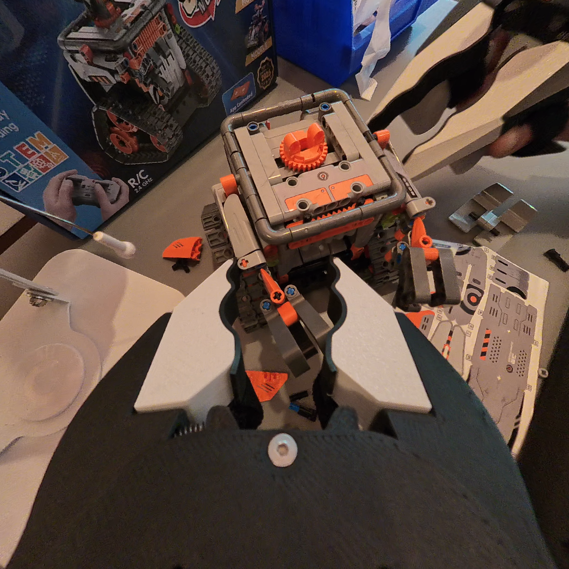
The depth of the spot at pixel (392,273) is 192 mm.
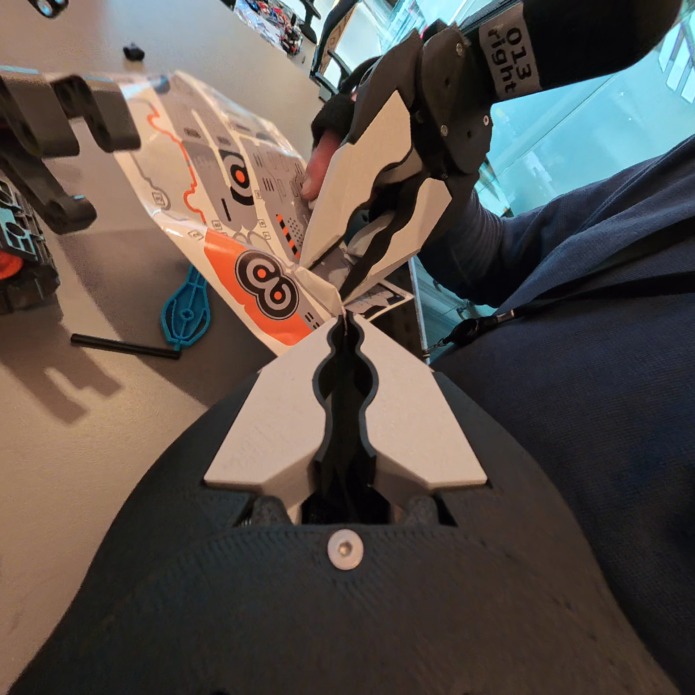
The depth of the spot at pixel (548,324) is 244 mm.
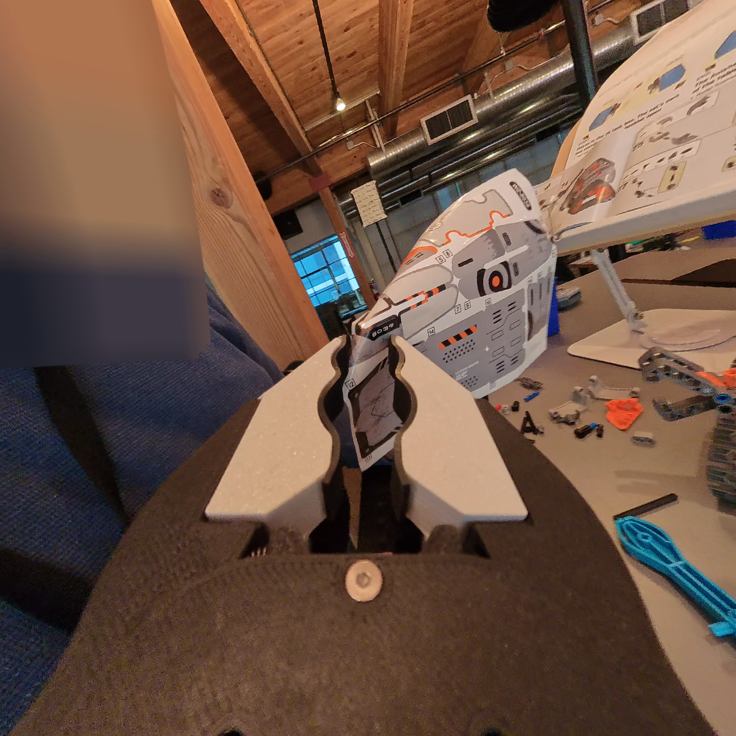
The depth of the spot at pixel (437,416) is 87 mm.
